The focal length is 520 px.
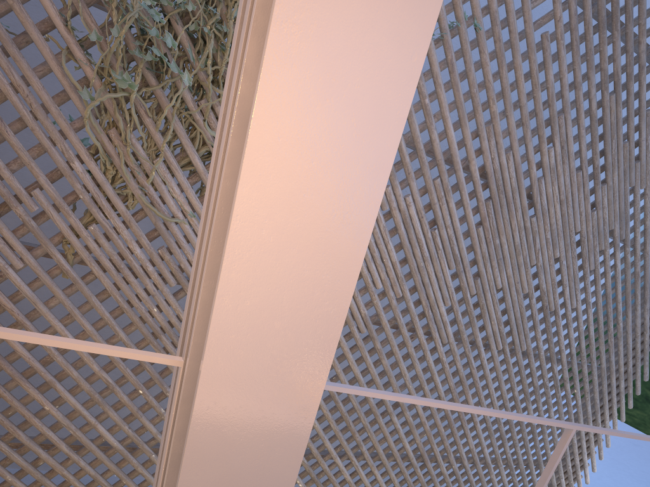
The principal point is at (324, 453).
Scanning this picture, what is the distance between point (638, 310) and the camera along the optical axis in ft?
11.1

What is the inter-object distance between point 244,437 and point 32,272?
3073mm

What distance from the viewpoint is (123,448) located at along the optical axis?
7.43 ft

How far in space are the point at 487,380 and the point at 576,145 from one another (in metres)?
2.18

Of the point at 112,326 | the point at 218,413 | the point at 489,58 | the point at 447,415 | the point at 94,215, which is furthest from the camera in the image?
the point at 447,415

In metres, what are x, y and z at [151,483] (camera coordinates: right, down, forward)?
(-0.80, 0.14, 2.41)

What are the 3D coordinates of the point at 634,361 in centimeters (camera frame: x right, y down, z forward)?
(223, -66, 377)

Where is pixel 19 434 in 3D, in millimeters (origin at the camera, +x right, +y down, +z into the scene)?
(-1190, -73, 2033)

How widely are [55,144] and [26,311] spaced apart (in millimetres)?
1688

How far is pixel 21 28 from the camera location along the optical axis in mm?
2533

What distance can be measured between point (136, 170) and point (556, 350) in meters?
4.05

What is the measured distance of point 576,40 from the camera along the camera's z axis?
2274mm

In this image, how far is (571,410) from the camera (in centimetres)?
361

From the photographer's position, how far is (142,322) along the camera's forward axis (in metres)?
2.04

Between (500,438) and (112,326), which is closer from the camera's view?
(112,326)

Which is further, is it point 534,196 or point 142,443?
point 534,196

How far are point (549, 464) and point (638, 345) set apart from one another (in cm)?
319

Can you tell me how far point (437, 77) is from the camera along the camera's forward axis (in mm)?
2083

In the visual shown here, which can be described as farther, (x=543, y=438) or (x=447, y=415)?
(x=543, y=438)

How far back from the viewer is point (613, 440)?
31.3ft

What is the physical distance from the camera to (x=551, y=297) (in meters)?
2.98

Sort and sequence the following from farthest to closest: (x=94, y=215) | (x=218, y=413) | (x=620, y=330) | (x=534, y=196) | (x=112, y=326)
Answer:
(x=620, y=330) → (x=534, y=196) → (x=112, y=326) → (x=94, y=215) → (x=218, y=413)

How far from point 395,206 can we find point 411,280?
1685 mm
